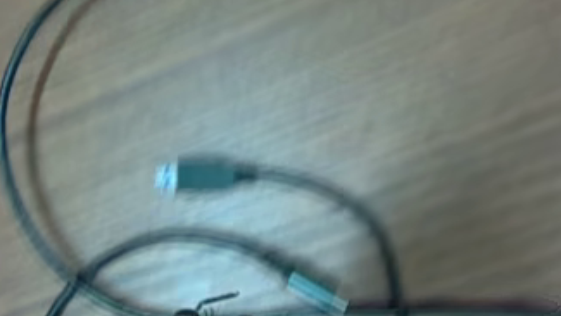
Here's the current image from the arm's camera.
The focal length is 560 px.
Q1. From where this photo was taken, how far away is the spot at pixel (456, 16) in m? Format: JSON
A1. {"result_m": 0.257}

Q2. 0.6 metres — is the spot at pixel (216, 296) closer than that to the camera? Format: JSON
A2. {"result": true}

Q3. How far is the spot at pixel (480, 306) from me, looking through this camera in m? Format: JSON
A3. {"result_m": 0.247}

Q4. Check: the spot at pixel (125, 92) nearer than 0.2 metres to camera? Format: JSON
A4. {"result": false}

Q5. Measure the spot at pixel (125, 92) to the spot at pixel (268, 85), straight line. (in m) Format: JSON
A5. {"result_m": 0.071}

